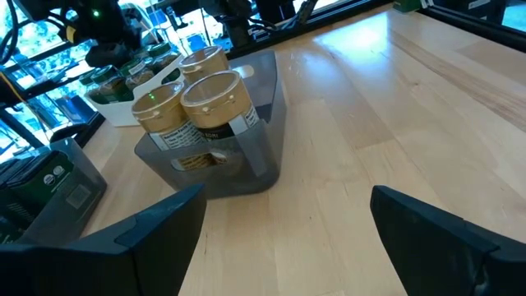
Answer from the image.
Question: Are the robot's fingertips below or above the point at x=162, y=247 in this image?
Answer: The robot's fingertips appear above the point at x=162, y=247 in the image.

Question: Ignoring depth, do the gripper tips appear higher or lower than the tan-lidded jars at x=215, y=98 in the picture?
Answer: The gripper tips are lower in the picture.

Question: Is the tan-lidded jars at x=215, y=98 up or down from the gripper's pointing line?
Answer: To aim directly at the tan-lidded jars at x=215, y=98, the end effector must shift, in its own frame, up.

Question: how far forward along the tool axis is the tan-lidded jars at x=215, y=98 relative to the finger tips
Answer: The forward offset of the tan-lidded jars at x=215, y=98 from the gripper's fingertips along the tool axis is 12 centimeters.

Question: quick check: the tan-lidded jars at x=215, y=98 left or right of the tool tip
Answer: Horizontally, the tan-lidded jars at x=215, y=98 is offset from the gripper to the left.

